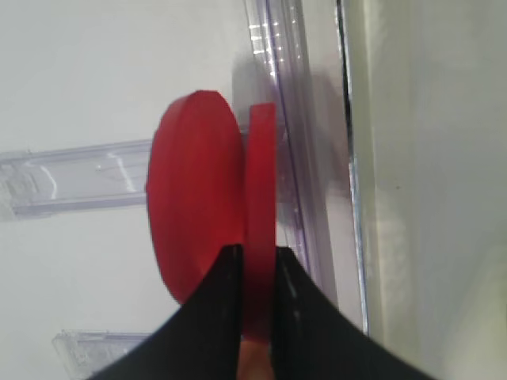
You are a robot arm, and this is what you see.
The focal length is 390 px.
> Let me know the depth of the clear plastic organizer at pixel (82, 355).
roughly 269 millimeters
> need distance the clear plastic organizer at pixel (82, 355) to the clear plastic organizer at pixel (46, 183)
roughly 131 millimeters
